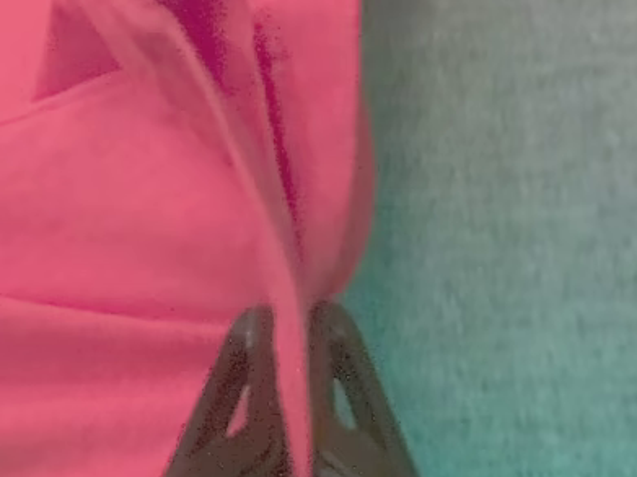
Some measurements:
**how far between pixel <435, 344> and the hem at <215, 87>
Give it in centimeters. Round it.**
5 centimeters or so.

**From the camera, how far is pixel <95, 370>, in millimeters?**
I'd estimate 119 millimeters.

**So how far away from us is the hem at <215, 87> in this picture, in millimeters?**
It's 118 millimeters away.

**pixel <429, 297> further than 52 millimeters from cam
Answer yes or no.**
yes

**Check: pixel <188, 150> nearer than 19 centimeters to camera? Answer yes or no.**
yes

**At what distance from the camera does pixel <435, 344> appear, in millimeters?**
It's 116 millimeters away.

